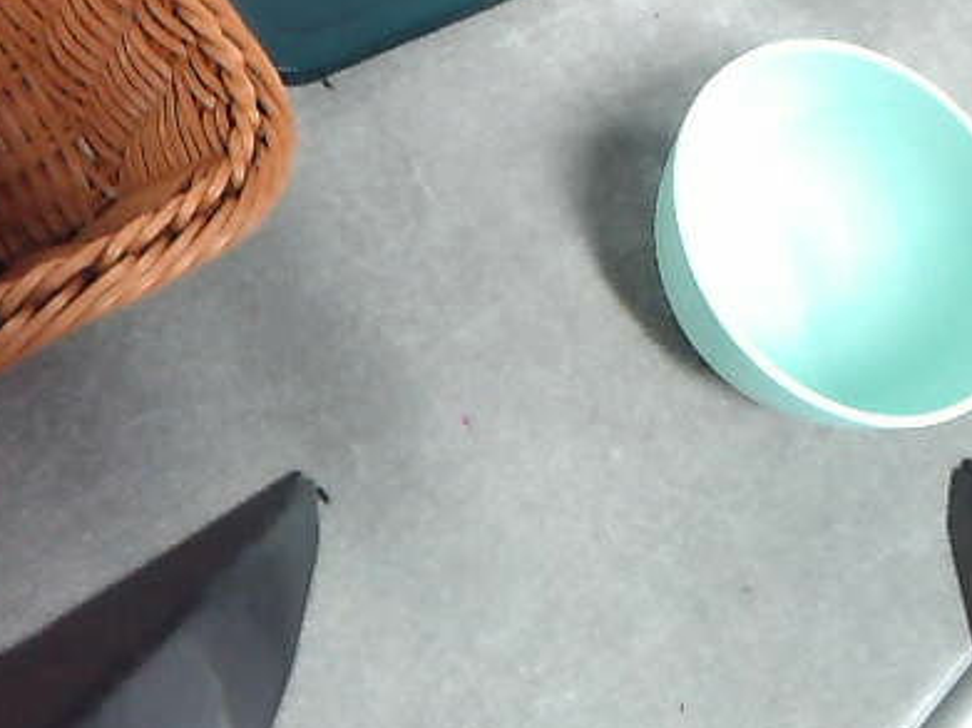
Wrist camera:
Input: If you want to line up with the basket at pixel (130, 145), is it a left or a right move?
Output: Pretty sure it's left.
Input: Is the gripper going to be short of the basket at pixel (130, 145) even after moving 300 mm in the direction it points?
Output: no
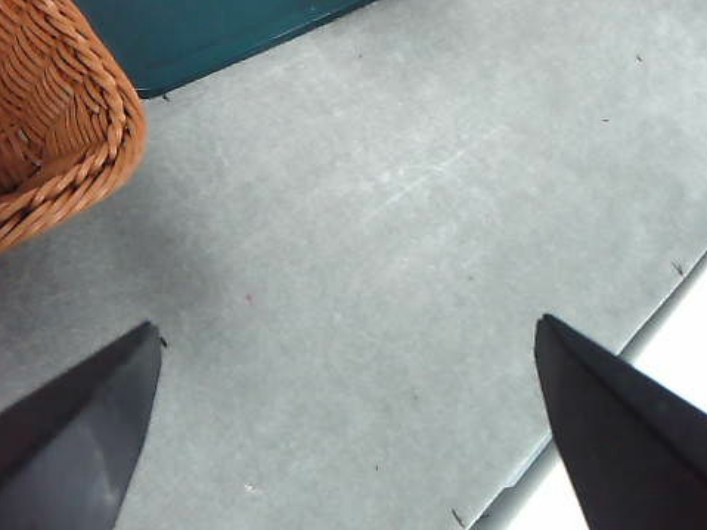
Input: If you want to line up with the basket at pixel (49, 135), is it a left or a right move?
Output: Pretty sure it's left.
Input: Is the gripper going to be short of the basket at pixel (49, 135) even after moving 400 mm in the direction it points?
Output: no
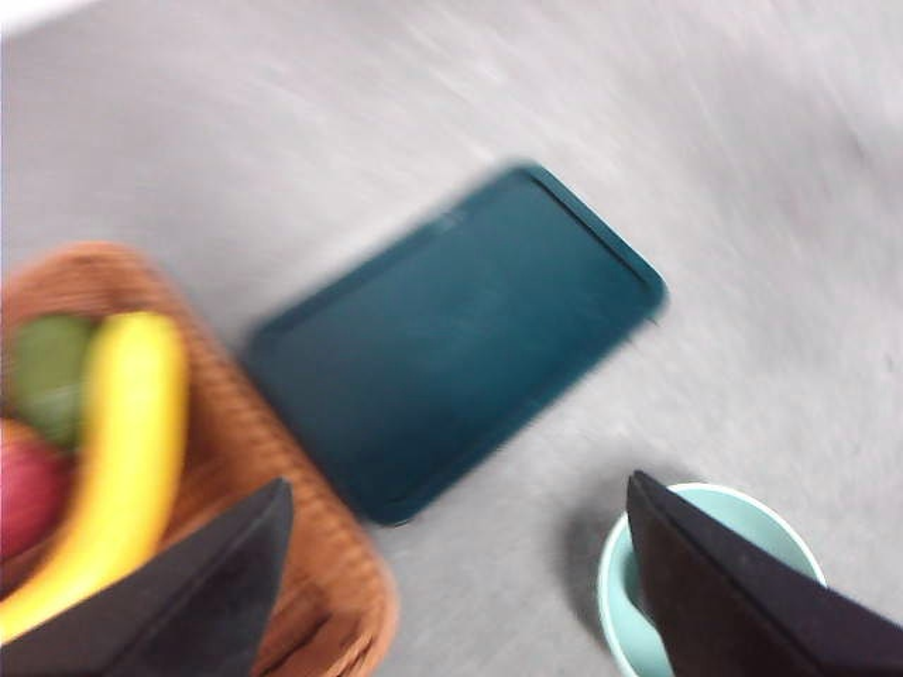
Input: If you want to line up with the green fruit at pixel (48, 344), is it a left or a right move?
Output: Pretty sure it's left.
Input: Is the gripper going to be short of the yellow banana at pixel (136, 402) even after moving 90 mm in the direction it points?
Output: yes
